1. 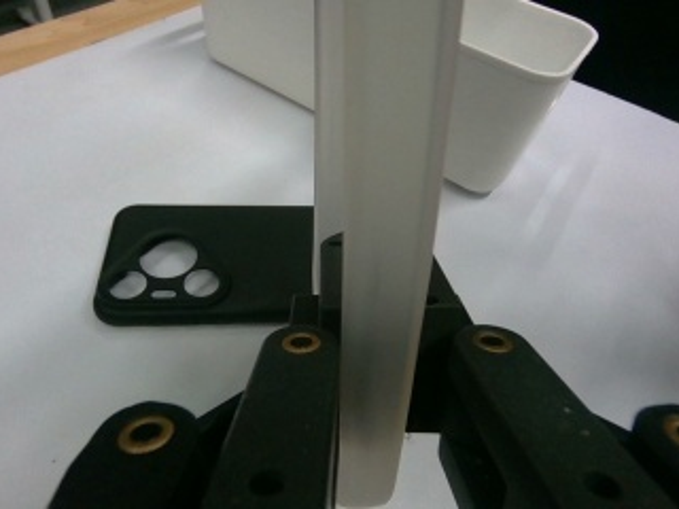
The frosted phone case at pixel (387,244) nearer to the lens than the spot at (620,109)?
yes
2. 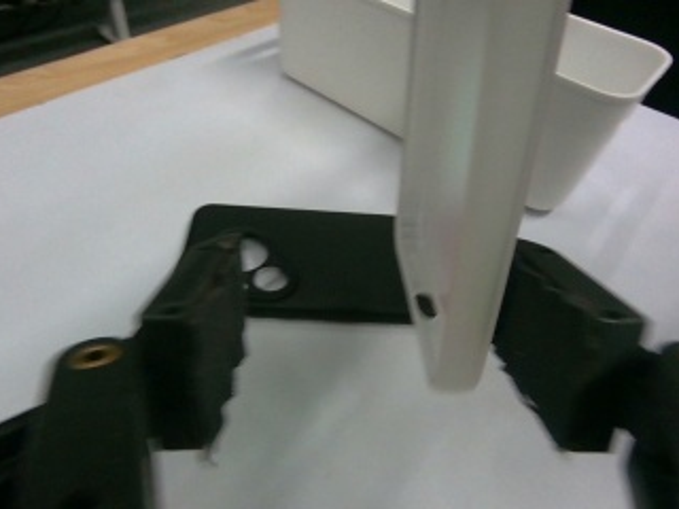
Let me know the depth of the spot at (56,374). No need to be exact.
0.06 meters
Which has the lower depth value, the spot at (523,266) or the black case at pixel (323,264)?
the spot at (523,266)
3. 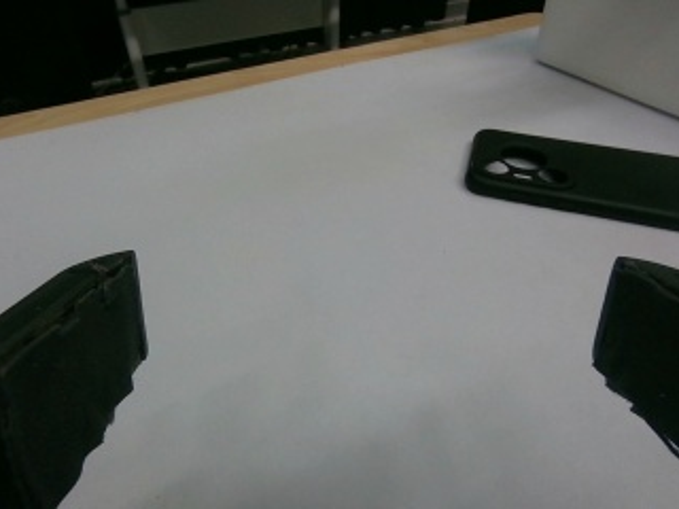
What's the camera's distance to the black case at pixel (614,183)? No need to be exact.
0.29 meters
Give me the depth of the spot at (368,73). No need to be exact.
0.45 meters
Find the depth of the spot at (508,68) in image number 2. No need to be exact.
0.06 meters
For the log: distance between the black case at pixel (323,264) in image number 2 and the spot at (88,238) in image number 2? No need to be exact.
0.14 meters
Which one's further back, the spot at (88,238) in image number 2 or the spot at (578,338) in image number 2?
the spot at (88,238) in image number 2
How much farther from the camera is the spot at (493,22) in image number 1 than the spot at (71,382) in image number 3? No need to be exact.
0.27 meters
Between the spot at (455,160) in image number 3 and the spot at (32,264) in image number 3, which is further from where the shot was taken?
the spot at (455,160) in image number 3
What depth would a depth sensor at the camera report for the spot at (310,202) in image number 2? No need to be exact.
0.31 meters
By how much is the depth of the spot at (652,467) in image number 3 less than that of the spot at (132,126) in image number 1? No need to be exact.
0.15 meters
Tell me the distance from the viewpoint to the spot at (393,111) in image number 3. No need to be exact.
0.38 meters
